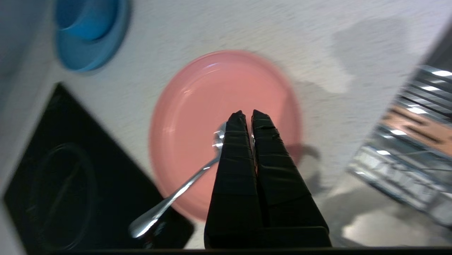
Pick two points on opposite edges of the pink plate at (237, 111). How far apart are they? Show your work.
Physical span ≈ 19.7 cm
Edge pixels: (149, 134), (294, 97)
Span in pixels = sqrt((294 - 149)^2 + (134 - 97)^2) = 150 px
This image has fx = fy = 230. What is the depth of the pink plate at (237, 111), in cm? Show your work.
Distance = focal length * physical span / span in pixels = 230 * 19.7 / 150 = 30.2 cm
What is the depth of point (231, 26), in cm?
31.3
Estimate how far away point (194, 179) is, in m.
0.29
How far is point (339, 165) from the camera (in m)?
0.23
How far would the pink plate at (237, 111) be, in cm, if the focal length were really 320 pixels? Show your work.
Distance = focal length * physical span / span in pixels = 320 * 19.7 / 150 = 42.0 cm
